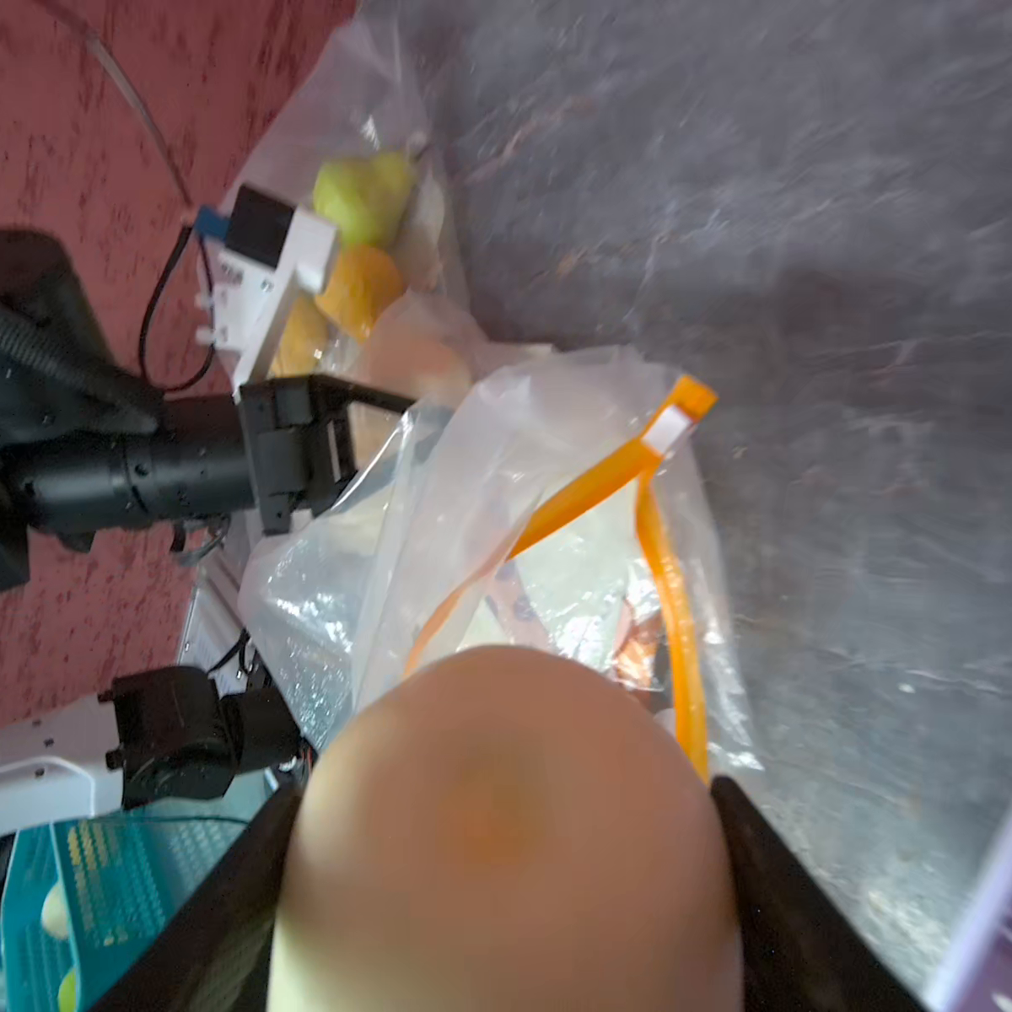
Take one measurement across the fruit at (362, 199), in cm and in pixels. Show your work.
True size: about 7.5 cm
Edge pixels: (313, 199), (408, 199)
Apparent size = 408 - 313 = 95 px
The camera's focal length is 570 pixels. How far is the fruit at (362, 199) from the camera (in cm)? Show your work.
Depth = focal length * true size / apparent size = 570 * 7.5 / 95 = 45.0 cm
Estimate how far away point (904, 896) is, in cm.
21.7
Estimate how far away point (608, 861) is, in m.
0.070
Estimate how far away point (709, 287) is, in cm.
29.8
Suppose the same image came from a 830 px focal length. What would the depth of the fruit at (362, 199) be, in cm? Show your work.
Depth = focal length * true size / apparent size = 830 * 7.5 / 95 = 65.5 cm
